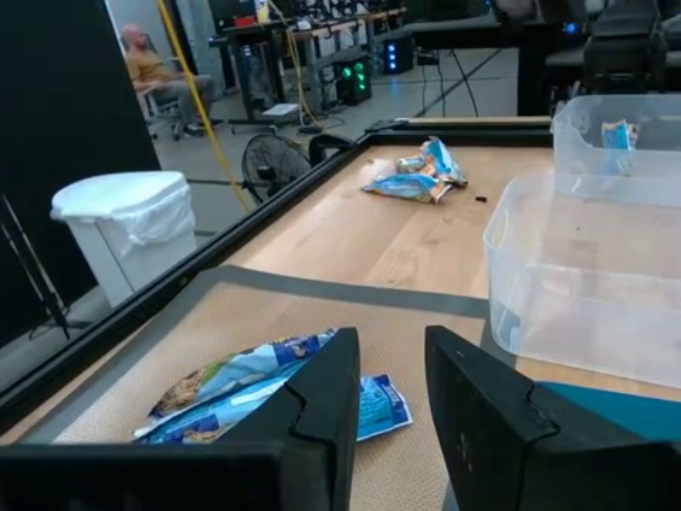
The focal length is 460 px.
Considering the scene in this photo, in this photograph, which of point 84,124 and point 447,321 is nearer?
point 447,321

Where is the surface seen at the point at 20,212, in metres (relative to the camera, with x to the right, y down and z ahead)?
(-1.276, -0.172, 1.831)

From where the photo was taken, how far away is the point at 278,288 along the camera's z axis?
43.2 centimetres

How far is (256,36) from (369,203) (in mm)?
4179

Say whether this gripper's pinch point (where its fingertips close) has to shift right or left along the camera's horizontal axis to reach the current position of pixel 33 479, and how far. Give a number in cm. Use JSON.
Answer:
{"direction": "left", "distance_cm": 3.4}

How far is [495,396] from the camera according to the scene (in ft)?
0.222

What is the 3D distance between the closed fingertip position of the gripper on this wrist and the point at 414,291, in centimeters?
29.8

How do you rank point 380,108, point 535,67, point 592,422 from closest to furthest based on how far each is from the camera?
point 592,422 < point 535,67 < point 380,108

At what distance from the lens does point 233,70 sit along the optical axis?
4669 millimetres

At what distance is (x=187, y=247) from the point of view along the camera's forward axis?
1747 mm

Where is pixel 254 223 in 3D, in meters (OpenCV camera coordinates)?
(-0.102, -0.038, 0.547)

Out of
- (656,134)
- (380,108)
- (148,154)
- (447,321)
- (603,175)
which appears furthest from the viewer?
(380,108)

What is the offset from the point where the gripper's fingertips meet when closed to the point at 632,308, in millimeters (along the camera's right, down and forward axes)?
(163, 12, 161)

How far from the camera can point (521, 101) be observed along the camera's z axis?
1131 millimetres

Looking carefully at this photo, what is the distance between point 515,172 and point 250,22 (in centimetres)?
429.7

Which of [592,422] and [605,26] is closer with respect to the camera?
[592,422]

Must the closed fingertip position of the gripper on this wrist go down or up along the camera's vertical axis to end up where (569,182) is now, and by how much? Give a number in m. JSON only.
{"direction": "up", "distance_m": 0.102}

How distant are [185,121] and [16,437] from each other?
4.286 metres

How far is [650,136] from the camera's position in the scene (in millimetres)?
556

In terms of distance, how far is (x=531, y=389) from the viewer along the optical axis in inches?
2.75

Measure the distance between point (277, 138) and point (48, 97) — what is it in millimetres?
948

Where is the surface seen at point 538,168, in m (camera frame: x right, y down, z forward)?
(0.263, -0.116, 0.607)

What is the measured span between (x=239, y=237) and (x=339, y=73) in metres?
4.212

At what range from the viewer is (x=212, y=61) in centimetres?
464.6

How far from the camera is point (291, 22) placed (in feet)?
13.688

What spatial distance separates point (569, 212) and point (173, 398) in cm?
42.5
